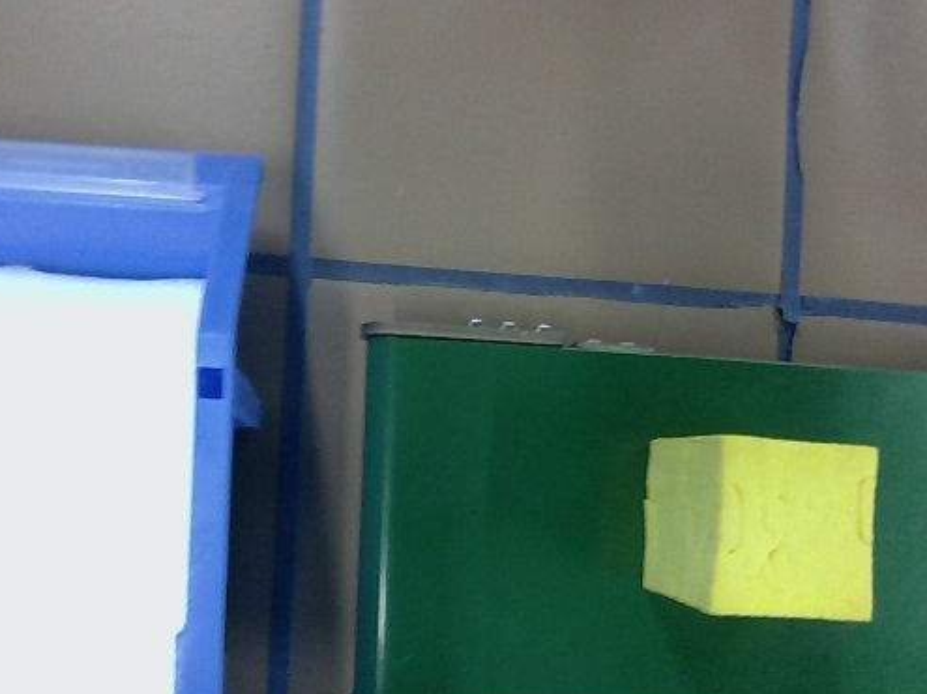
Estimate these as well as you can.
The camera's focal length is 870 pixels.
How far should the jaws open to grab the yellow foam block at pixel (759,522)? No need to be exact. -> 8 cm
